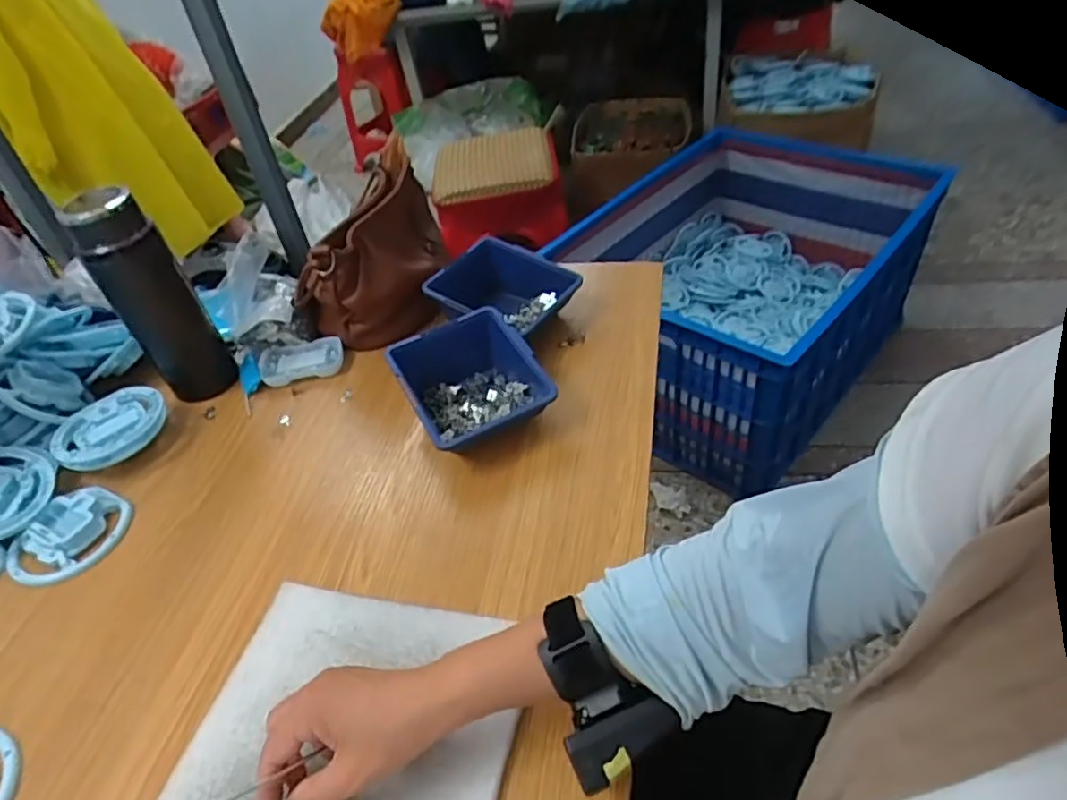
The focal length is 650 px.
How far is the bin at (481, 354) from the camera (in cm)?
61.2
